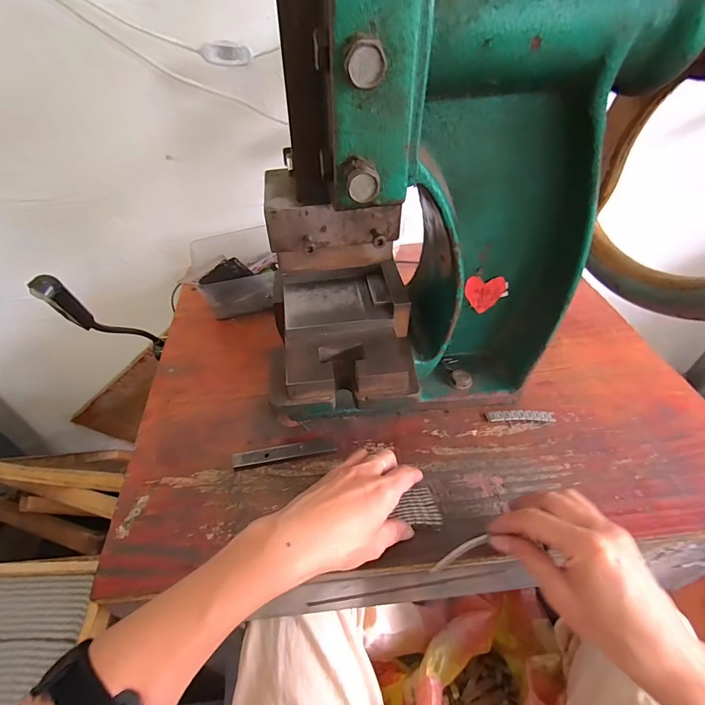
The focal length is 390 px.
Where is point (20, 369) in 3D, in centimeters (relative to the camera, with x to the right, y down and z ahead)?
(-75.1, 3.9, 83.4)

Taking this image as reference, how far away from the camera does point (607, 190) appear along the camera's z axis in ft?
1.28

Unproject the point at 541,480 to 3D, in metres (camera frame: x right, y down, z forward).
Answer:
(0.171, 0.118, 0.370)

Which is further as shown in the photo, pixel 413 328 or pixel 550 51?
pixel 413 328

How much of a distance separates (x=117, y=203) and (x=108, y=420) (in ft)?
1.65

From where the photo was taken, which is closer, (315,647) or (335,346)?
(335,346)

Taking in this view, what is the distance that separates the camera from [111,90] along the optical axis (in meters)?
0.49

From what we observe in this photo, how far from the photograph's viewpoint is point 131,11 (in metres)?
0.42

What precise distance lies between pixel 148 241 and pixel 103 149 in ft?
0.46

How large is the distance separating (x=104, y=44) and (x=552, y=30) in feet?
1.58

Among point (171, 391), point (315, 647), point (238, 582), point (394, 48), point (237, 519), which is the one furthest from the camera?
point (171, 391)

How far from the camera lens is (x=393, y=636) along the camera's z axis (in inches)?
20.65

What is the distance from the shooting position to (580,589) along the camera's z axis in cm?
24.7

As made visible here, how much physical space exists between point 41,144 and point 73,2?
189 millimetres

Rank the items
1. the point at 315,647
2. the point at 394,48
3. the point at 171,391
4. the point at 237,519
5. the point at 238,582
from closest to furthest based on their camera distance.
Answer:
the point at 394,48
the point at 238,582
the point at 237,519
the point at 315,647
the point at 171,391

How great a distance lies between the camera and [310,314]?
1.208 ft

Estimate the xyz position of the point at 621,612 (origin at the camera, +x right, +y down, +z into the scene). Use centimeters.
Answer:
(15.3, 14.9, 23.2)

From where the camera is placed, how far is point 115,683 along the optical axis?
0.20 metres

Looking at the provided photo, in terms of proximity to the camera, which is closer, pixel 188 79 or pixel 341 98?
pixel 341 98

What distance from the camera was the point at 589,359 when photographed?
478mm

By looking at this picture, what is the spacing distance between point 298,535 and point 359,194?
209mm

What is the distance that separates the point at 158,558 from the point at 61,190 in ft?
1.82

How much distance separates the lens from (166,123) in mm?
525
